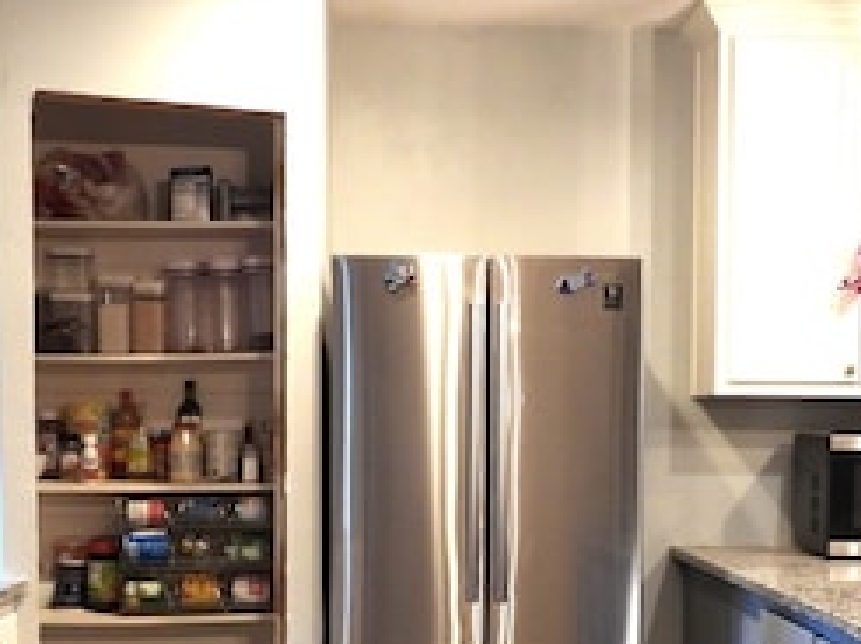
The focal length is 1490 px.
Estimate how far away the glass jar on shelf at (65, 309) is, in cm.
401.6
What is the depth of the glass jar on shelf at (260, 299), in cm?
409.0
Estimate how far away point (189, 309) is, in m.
4.07
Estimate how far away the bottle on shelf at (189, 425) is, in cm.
398.8
